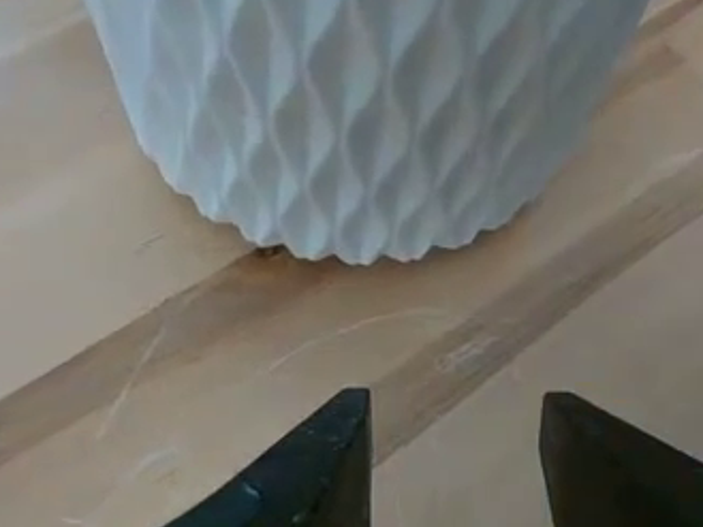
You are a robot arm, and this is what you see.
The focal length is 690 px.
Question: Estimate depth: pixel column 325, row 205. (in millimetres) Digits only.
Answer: 139

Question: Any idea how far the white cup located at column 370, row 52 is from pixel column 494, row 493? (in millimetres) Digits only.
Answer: 94

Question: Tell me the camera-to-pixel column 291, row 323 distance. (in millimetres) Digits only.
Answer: 159

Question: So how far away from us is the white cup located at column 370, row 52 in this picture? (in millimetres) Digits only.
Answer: 101

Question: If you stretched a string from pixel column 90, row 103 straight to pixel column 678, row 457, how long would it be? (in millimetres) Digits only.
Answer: 166

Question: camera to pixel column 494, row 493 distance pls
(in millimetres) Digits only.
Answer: 144

